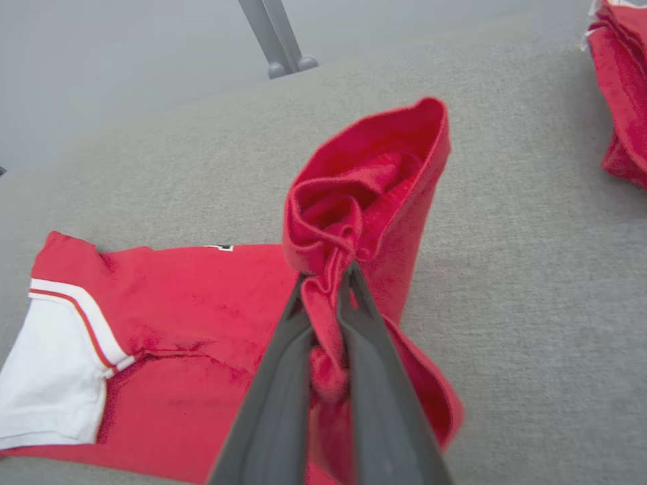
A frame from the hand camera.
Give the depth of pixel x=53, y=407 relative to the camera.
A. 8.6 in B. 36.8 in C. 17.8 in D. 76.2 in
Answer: A
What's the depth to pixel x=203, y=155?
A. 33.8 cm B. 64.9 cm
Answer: A
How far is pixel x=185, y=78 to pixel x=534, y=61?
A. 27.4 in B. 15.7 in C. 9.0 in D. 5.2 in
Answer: A
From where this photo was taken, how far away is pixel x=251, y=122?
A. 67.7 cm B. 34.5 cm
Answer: B
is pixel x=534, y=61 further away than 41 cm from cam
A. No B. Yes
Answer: A
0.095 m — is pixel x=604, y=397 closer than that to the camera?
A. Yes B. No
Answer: B
